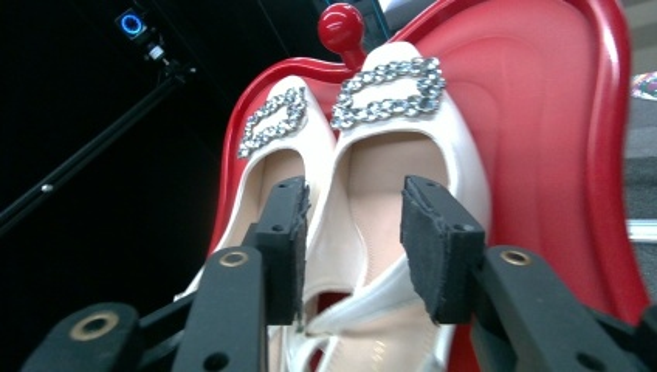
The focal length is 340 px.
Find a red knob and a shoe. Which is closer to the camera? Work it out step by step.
Red knob: pixel (341, 27), depth ≈ 22.7 cm
Shoe: pixel (397, 120), depth ≈ 16.7 cm
Depths: 16.7 < 22.7
Answer: shoe
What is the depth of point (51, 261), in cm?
90.7
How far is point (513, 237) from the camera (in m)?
0.158
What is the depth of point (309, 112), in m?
0.206
